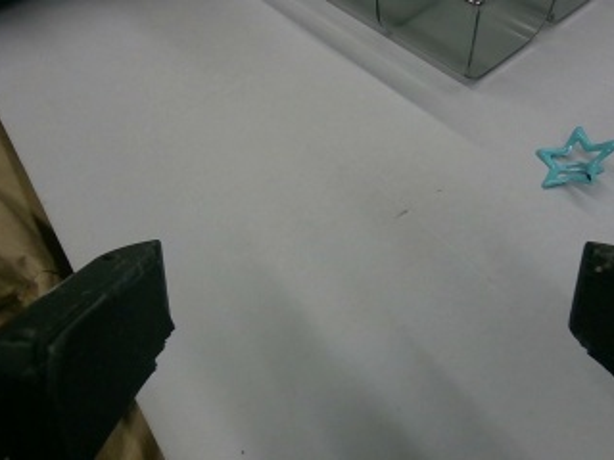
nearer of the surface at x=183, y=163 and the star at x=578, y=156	The star at x=578, y=156.
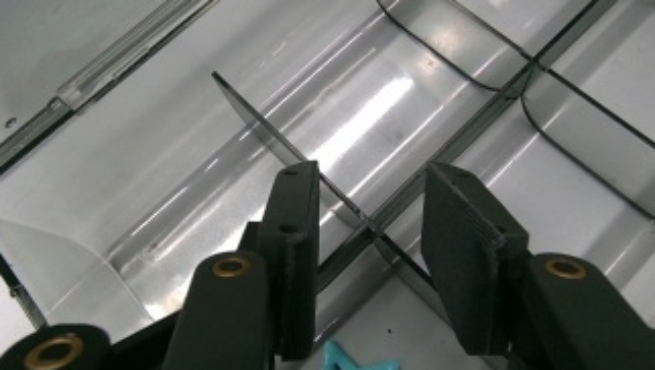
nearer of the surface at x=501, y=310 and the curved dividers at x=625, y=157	The surface at x=501, y=310.
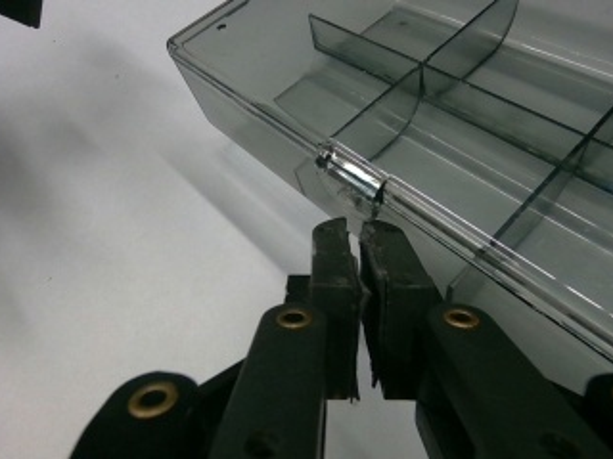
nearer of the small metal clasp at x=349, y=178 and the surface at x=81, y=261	The small metal clasp at x=349, y=178.
